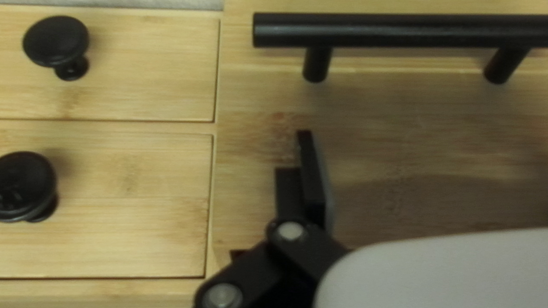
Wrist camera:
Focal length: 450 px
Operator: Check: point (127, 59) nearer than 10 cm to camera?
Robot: No.
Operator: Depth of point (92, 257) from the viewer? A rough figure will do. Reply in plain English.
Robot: 19 cm, roughly.
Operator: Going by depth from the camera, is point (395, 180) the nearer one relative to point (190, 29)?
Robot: Yes.
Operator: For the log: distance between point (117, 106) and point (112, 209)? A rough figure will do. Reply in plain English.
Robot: The distance is about 5 cm.
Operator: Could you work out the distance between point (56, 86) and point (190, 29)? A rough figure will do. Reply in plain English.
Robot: About 8 cm apart.
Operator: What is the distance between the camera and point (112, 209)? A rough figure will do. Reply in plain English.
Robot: 20 cm from the camera.
